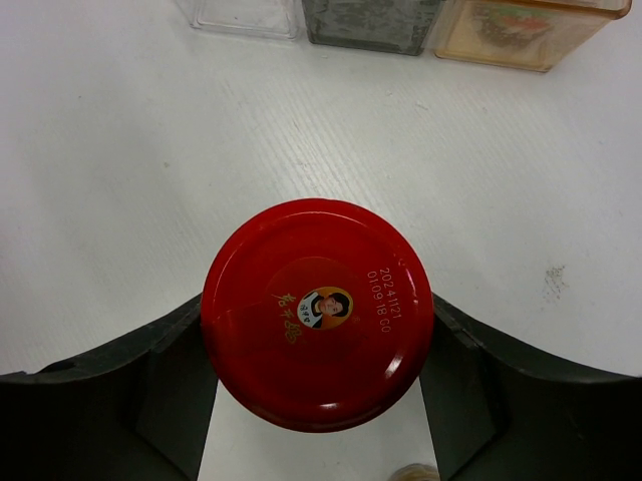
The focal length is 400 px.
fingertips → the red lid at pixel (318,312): 4.1 centimetres.
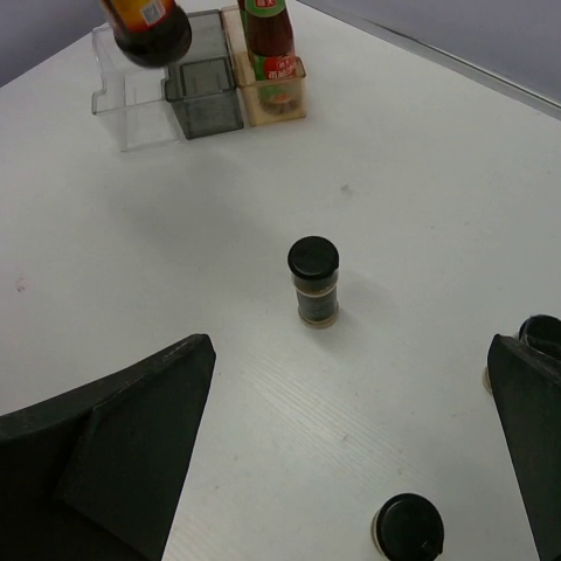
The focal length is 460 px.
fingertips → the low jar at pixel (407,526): 17.9 centimetres.
